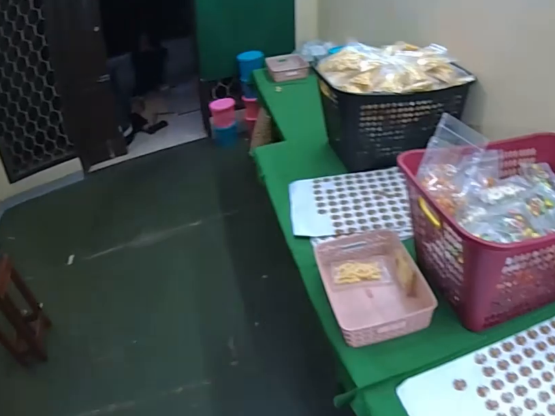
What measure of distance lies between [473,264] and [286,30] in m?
3.019

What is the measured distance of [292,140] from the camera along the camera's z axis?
1.802 m

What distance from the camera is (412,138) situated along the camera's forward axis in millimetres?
1466

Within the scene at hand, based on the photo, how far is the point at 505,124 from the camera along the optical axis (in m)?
1.954

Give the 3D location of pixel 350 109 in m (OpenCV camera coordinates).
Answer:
(0.235, -0.333, 1.383)

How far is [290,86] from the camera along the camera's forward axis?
2.347 meters

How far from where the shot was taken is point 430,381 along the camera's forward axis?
0.802 m

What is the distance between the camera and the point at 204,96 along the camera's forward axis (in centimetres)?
351.0

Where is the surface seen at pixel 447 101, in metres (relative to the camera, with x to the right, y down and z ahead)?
(0.586, -0.394, 1.381)

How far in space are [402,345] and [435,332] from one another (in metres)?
0.089

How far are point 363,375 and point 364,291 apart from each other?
0.257 m

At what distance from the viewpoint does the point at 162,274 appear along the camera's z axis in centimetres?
229.8

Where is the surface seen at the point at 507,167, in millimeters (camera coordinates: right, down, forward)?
(636, -127, 1044)

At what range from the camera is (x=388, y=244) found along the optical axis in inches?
45.47

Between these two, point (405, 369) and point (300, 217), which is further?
point (300, 217)

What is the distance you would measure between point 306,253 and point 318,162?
1.796 ft

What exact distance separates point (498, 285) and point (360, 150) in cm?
84.2

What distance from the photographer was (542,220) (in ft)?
2.748

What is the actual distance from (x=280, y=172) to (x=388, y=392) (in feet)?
3.215
